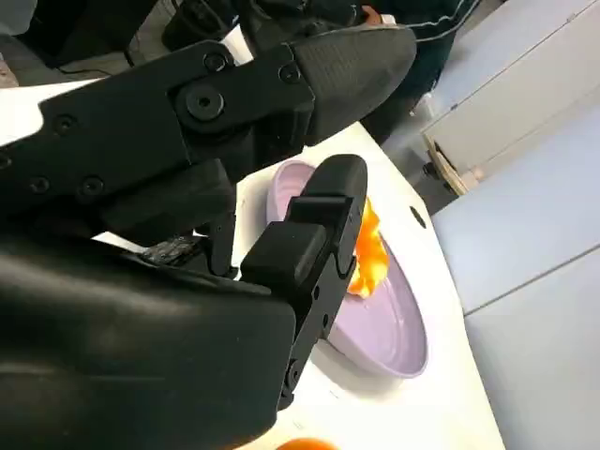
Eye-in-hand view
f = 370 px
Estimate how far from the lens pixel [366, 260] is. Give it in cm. Roughly 34.8 cm.
